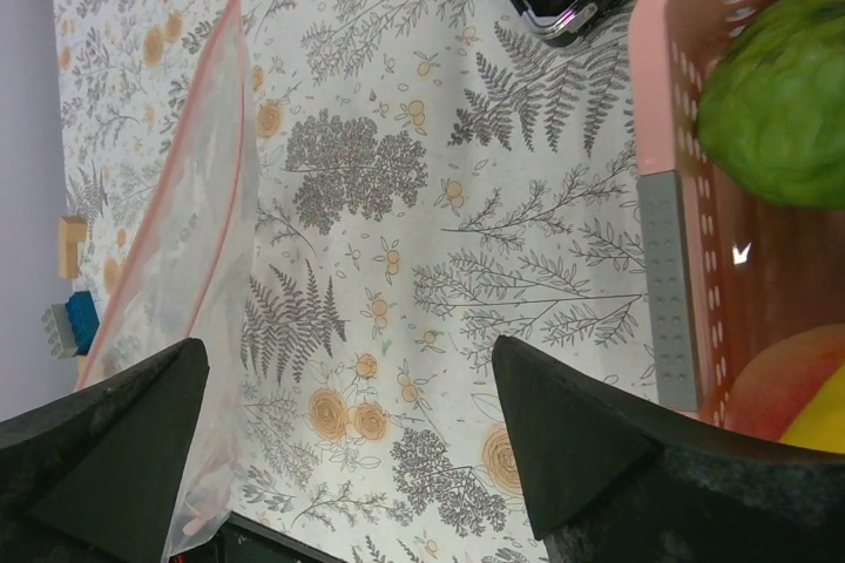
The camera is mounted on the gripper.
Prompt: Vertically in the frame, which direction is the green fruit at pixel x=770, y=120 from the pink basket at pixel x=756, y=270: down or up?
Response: Up

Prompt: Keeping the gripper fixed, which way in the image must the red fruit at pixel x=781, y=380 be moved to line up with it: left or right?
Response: Left

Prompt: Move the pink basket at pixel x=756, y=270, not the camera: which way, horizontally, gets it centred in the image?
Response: Left

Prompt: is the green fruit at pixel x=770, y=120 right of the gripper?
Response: Yes

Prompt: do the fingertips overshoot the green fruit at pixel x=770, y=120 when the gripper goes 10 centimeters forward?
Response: Yes

